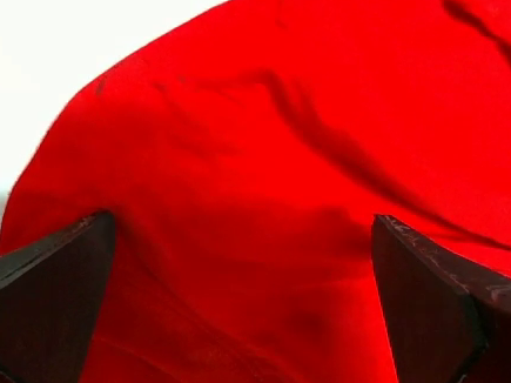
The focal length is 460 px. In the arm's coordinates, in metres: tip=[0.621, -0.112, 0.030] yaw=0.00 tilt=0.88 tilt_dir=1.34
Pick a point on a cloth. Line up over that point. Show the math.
Cloth: at (277, 180)
Where the gripper would land: (235, 221)
Error right in the image ≈ 0.015 m
Error up in the image ≈ 0.014 m
Image right, in the arm's axes = (cos(yaw), sin(yaw)) = (cos(0.00), sin(0.00)) = (1.000, 0.000)
Image up, in the arm's axes = (-sin(yaw), cos(yaw)) = (0.000, 1.000)
Move = error right * image right + error up * image up = 0.015 * (1.000, 0.000) + 0.014 * (0.000, 1.000) = (0.015, 0.014) m
New position = tip + move = (0.621, -0.112) + (0.015, 0.014) = (0.636, -0.098) m
Length of the move = sqrt(0.015^2 + 0.014^2) = 0.021 m
Lined up already (within 0.02 m)? 0.021 >= 0.02, so no
